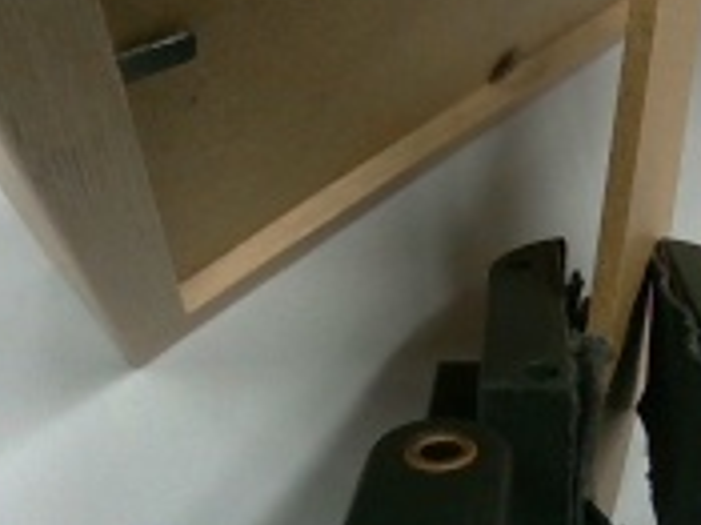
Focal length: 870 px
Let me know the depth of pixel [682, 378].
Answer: Roughly 3.1 in.
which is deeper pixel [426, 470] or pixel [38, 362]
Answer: Pixel [38, 362].
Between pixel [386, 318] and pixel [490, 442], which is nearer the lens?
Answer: Pixel [490, 442].
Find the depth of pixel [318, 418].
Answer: Roughly 5.1 in.
